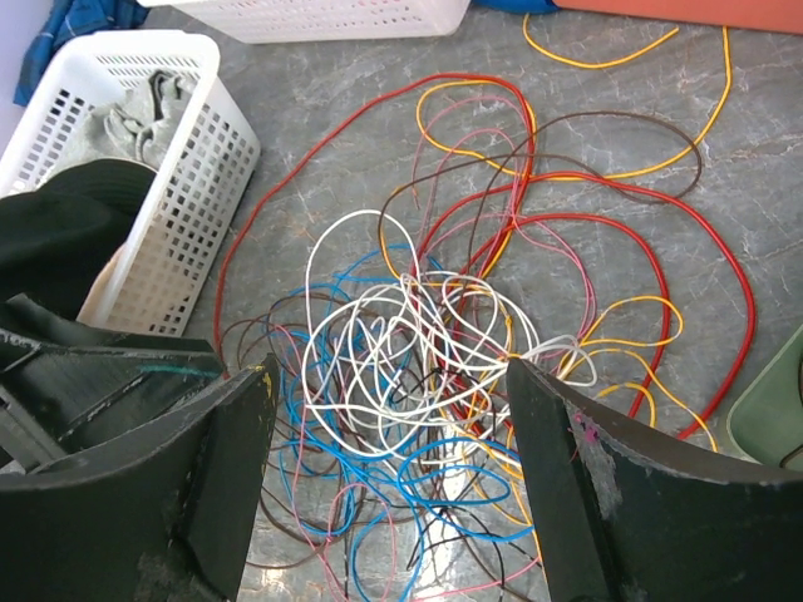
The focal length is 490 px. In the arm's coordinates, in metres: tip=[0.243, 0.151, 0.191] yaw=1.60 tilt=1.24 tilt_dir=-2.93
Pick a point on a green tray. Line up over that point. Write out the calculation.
Green tray: pixel (765, 419)
Spot straight below the gripper: (527, 420)
Error right in the picture: about 0.119 m
Error up in the picture: about -0.005 m
Picture right, in the arm's axes = (cos(yaw), sin(yaw)) = (cos(1.60), sin(1.60)) = (-0.029, 1.000)
Picture up, in the arm's axes = (-sin(yaw), cos(yaw)) = (-1.000, -0.029)
Move = error right * picture right + error up * picture up = 0.119 * (-0.029, 1.000) + (-0.005) * (-1.000, -0.029) = (0.002, 0.119) m
Goal = tip + move = (0.243, 0.151) + (0.002, 0.119) = (0.245, 0.270) m
Distance to move = sqrt(0.002^2 + 0.119^2) = 0.119 m
Lined up before moving (within 0.02 m)? 0.119 >= 0.02, so no
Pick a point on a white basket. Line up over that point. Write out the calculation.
White basket: pixel (177, 235)
Spot straight below the gripper: (527, 420)
Error right in the picture: about -0.252 m
Error up in the picture: about 0.151 m
Picture right, in the arm's axes = (cos(yaw), sin(yaw)) = (cos(1.60), sin(1.60)) = (-0.029, 1.000)
Picture up, in the arm's axes = (-sin(yaw), cos(yaw)) = (-1.000, -0.029)
Move = error right * picture right + error up * picture up = -0.252 * (-0.029, 1.000) + 0.151 * (-1.000, -0.029) = (-0.144, -0.256) m
Goal = tip + move = (0.243, 0.151) + (-0.144, -0.256) = (0.099, -0.105) m
Distance to move = sqrt((-0.144)^2 + (-0.256)^2) = 0.294 m
Lined up before moving (within 0.02 m)? 0.294 >= 0.02, so no
